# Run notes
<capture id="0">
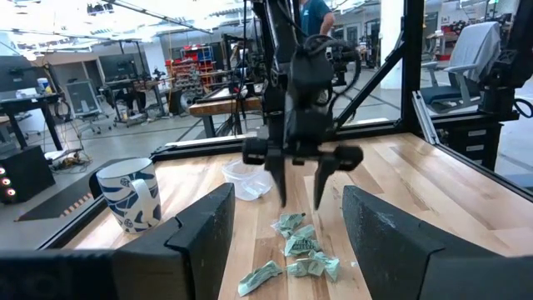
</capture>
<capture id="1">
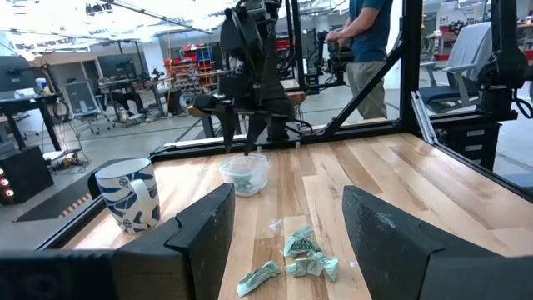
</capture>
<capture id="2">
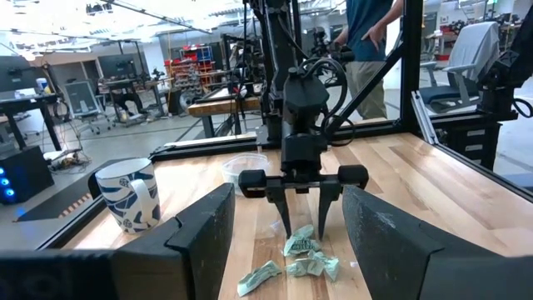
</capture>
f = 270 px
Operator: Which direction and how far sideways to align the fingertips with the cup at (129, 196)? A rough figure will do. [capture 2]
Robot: 223 mm left
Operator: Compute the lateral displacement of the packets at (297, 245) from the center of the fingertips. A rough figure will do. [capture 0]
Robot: 27 mm right
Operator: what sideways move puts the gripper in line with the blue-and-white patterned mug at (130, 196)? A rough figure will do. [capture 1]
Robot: 222 mm left
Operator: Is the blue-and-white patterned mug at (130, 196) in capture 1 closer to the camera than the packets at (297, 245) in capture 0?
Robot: no
